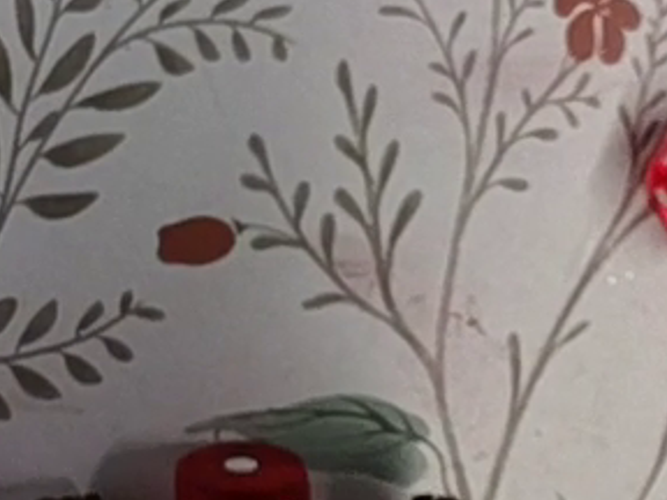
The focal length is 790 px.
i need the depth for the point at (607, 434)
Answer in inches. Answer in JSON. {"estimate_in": 4.4}
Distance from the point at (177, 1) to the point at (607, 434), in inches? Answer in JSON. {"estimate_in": 3.4}
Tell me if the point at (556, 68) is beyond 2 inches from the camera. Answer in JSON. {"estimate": true}
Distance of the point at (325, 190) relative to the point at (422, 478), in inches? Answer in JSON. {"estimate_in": 1.7}
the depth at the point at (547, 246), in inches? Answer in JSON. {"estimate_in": 4.2}
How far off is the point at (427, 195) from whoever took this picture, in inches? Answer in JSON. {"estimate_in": 4.0}
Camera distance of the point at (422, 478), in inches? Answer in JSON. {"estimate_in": 4.2}
